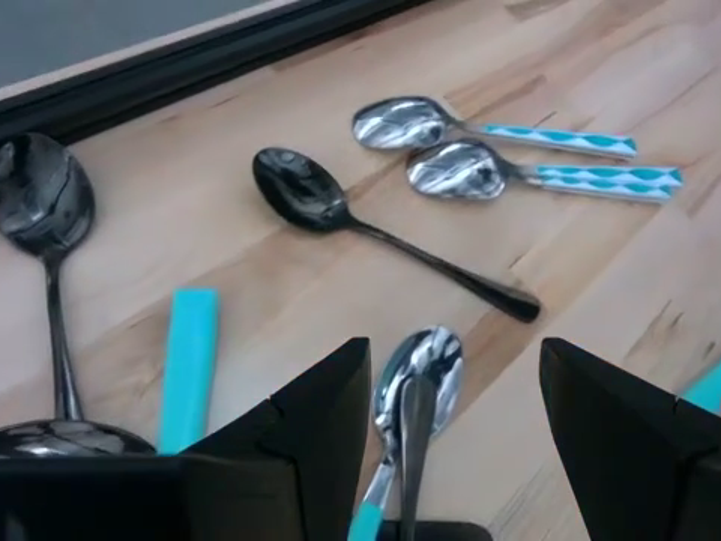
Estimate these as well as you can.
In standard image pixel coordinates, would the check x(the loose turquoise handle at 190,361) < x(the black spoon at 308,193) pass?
yes
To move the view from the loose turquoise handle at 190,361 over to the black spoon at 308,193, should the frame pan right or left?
right
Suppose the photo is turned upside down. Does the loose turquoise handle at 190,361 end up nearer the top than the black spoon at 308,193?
yes
